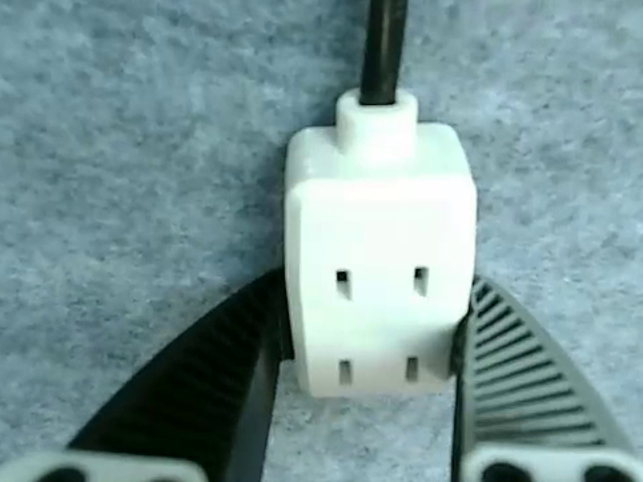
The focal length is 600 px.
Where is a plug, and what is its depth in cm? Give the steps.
Position in the image: (381, 196)
Edges: (285, 243), (474, 243)
Apparent size = 474 - 285 = 189 px
Real size ≈ 3.2 cm
Distance = focal length · real size / apparent size = 600 · 3.2 / 189 = 10.2 cm
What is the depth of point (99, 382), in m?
0.154
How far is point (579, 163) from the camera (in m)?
0.120
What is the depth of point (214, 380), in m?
0.097
